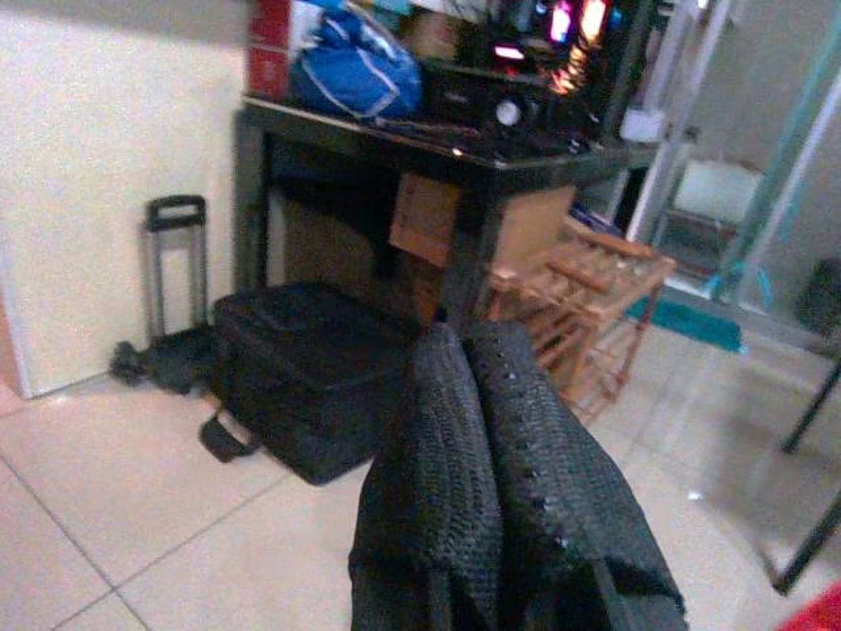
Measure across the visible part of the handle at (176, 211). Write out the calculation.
Physical size ≈ 13.2 cm
Opposite edges: (147, 216), (206, 207)
Apparent size = √((206 - 147)² + (216 - 207)²) = 60 px
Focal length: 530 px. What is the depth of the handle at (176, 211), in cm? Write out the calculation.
Depth = focal length × physical size / apparent size = 530 × 13.2 / 60 = 116.6 cm
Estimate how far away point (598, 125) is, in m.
1.32
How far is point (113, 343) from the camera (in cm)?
119.5
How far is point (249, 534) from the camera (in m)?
0.91
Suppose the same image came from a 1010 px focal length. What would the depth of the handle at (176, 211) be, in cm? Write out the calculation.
Depth = focal length × physical size / apparent size = 1010 × 13.2 / 60 = 222.2 cm
